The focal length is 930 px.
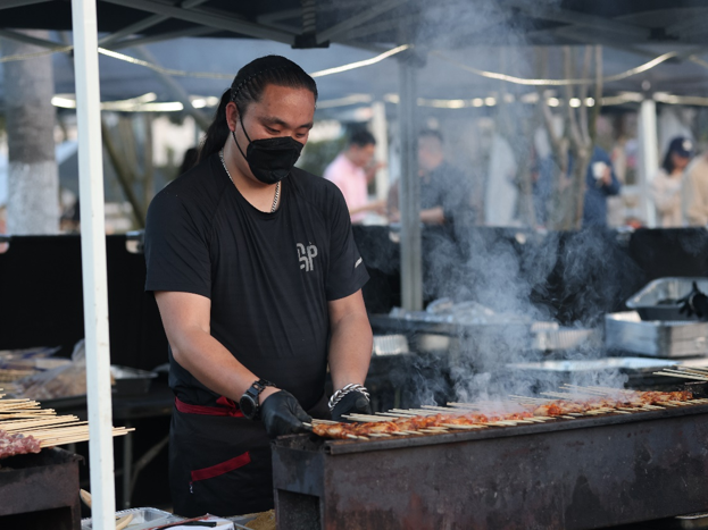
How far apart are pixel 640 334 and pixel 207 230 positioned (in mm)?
3007

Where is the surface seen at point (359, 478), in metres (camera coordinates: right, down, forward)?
(0.01, 0.45, 1.95)

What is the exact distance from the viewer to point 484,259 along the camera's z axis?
620 cm

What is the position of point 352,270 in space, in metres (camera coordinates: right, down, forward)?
(0.00, 0.02, 2.98)

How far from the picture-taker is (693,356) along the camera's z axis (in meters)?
4.92

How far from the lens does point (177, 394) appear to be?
2847 mm

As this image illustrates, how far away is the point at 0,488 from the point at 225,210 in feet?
3.54

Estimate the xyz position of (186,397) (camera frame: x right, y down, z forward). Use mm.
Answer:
(-500, 398, 2795)

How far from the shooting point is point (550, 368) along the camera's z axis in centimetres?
427

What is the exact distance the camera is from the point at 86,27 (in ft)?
6.22

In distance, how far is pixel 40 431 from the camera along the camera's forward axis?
7.32 ft

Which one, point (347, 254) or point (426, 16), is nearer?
point (347, 254)

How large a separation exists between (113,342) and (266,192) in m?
2.98

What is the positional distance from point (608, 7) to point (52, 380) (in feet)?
11.0

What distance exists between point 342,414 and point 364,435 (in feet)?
1.38

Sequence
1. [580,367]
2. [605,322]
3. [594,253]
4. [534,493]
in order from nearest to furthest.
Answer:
[534,493] → [580,367] → [605,322] → [594,253]

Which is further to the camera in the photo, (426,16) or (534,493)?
(426,16)

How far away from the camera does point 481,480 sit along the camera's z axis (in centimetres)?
211

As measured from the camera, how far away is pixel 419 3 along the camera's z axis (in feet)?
15.3

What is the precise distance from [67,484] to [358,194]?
23.3 feet

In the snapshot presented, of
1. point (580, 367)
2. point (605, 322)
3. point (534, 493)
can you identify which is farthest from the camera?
point (605, 322)

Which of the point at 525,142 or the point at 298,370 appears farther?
the point at 525,142

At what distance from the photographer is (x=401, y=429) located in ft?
7.02
